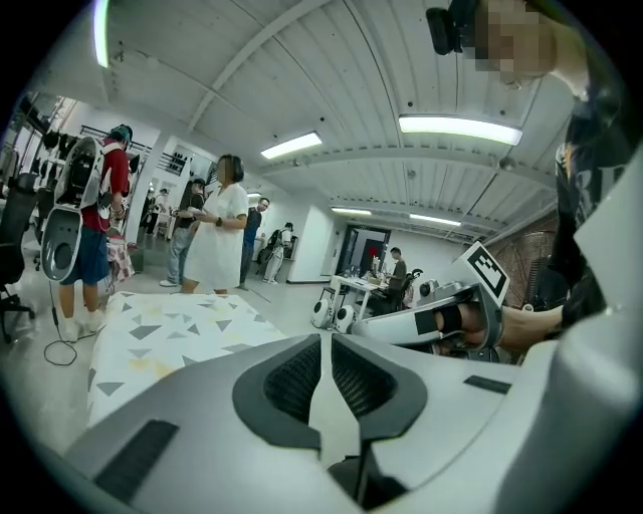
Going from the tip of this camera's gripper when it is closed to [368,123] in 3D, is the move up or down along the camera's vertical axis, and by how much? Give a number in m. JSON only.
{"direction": "up", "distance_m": 1.889}

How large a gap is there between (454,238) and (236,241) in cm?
528.8

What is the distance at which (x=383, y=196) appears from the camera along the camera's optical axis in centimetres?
352.8

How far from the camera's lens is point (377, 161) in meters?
2.122

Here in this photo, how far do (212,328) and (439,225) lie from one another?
16.386 feet

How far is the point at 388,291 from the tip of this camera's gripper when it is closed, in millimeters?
2670

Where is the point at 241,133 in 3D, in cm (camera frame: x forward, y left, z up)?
(215.2, 156.6, 240.0)

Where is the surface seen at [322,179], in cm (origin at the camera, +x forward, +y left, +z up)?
(351.8, 6.5, 201.5)

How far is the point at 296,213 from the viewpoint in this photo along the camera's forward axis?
4.416m

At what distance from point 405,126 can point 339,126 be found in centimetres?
105.2

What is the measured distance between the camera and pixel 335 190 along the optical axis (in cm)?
395.1

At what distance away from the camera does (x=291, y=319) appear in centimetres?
223.6

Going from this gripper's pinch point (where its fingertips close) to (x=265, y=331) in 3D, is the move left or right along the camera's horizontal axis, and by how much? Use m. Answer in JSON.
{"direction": "left", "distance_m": 0.264}

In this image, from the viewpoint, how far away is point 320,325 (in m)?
2.093

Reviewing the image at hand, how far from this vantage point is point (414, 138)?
5.120 feet

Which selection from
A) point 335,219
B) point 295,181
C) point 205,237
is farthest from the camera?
point 335,219

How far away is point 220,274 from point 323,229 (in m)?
3.964

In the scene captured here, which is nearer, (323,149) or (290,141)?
(290,141)

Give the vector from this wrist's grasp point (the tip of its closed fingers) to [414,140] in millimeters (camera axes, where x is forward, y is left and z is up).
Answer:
(1484, -1237, 1720)

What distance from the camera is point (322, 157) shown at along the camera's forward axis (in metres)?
2.560

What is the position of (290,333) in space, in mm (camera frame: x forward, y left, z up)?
(1845, 442, -972)

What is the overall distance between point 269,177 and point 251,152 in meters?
1.079

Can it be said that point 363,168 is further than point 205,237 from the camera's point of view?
Yes

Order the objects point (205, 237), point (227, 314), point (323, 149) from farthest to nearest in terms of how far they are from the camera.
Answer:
point (323, 149) → point (205, 237) → point (227, 314)

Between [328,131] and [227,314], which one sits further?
[328,131]

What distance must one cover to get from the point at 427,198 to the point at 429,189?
389mm

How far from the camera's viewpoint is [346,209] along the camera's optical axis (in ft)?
13.670
